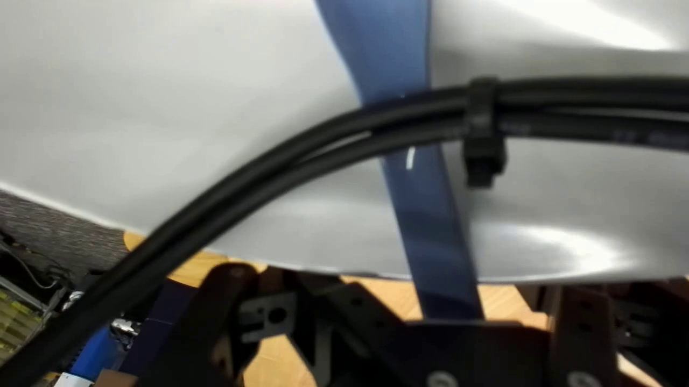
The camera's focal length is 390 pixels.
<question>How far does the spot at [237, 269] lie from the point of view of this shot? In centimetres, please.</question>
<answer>12 centimetres</answer>
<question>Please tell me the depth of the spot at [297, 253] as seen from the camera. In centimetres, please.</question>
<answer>10 centimetres</answer>
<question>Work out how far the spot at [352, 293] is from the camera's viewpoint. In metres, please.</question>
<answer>0.10 metres</answer>
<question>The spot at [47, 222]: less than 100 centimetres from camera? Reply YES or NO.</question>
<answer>NO</answer>
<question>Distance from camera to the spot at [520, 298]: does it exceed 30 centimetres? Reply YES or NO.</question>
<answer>NO</answer>
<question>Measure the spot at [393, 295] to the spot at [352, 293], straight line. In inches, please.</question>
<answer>7 inches</answer>
